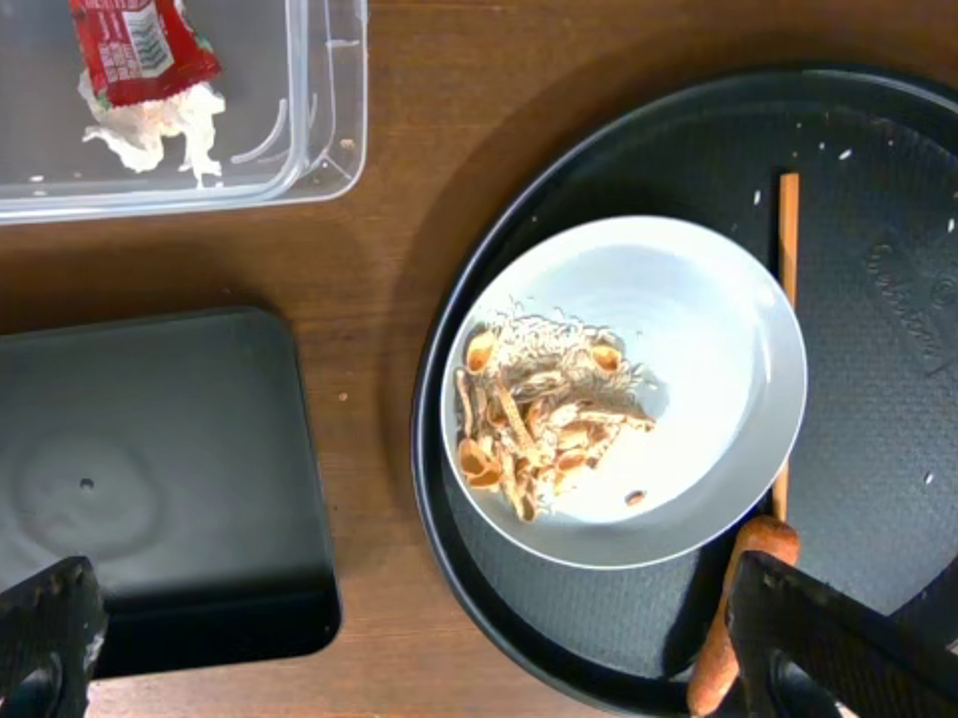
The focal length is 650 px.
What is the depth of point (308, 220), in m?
0.324
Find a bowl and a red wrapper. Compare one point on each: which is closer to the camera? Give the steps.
Bowl: pixel (647, 278), depth ~ 32.5 cm
Red wrapper: pixel (146, 52), depth ~ 26.5 cm
Depths: 26.5 < 32.5
Closer: red wrapper
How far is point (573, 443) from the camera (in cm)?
33.3
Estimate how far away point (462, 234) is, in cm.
32.7
